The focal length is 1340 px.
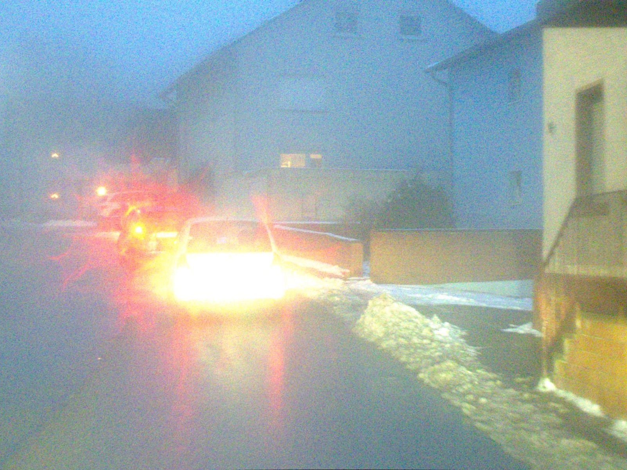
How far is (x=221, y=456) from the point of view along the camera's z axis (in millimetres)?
8612

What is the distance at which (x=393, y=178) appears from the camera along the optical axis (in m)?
41.2

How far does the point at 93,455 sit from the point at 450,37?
43129mm

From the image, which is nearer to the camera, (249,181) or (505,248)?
(505,248)

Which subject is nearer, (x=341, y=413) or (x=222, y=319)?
(x=341, y=413)

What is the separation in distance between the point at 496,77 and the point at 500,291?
13.7 metres

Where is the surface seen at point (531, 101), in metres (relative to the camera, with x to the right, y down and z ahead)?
(5.85, -3.56, 35.96)

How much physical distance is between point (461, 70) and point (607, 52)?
2776cm

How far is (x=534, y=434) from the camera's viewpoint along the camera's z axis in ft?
30.0

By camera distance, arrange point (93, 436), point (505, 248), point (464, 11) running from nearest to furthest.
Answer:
point (93, 436) → point (505, 248) → point (464, 11)

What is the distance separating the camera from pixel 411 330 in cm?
1555

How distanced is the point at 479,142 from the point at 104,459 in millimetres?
32650

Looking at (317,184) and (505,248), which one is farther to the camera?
(317,184)

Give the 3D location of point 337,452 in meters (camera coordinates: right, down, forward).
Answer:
(0.16, 1.40, 8.69)

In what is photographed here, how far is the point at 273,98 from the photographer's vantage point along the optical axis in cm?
4856

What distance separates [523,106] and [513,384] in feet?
84.1

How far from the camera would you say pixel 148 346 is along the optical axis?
50.3ft

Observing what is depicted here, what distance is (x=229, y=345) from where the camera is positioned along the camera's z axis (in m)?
17.8

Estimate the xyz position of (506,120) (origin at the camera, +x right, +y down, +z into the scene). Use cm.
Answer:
(546, -323, 3800)

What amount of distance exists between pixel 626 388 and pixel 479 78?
3128 centimetres

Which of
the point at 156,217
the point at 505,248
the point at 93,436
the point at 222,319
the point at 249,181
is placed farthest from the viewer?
the point at 249,181

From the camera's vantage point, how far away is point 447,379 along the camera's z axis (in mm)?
11677

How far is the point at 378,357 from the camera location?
14.3 metres
